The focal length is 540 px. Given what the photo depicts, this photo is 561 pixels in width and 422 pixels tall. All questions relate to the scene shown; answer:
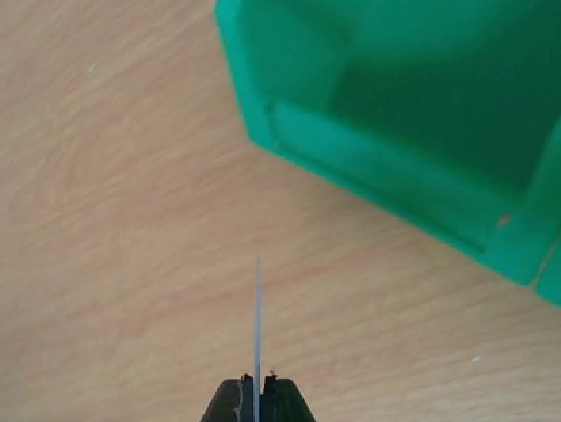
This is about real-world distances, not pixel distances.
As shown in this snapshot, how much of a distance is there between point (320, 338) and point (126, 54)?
0.633 ft

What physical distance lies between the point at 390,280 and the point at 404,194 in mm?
52

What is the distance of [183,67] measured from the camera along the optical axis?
28.2cm

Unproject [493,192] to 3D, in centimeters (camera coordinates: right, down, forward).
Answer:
(6.3, -0.6, 16.2)

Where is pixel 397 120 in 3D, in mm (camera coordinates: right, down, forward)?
(48, -37, 221)

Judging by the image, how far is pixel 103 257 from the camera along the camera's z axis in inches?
12.16

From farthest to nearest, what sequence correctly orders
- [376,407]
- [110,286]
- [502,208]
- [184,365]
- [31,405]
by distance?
[31,405] > [110,286] > [184,365] > [376,407] > [502,208]

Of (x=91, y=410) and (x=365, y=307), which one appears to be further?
(x=91, y=410)

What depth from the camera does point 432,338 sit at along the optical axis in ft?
0.70

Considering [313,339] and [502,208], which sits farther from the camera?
[313,339]

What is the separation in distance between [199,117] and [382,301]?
5.17 inches

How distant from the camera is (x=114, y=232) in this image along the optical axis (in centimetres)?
30.5

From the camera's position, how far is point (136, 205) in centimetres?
29.7

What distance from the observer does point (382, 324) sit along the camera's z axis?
0.22 m

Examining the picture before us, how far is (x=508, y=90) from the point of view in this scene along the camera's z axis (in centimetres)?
20.1

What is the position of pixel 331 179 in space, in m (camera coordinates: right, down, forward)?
(0.019, -0.012, 0.201)

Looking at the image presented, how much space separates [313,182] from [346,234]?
0.03m

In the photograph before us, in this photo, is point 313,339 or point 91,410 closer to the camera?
point 313,339

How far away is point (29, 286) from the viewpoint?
1.126 feet

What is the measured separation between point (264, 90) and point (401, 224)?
0.257 feet

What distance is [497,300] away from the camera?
0.20 metres

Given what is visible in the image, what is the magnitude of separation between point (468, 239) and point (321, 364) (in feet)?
0.31

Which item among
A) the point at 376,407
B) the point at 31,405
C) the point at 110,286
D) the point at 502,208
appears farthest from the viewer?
the point at 31,405
